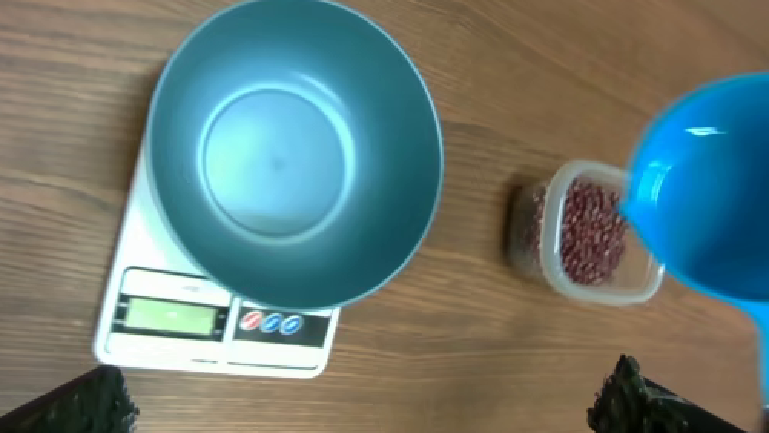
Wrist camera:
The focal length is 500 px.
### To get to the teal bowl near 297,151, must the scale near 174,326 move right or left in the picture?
right

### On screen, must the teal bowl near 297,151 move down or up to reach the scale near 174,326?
down

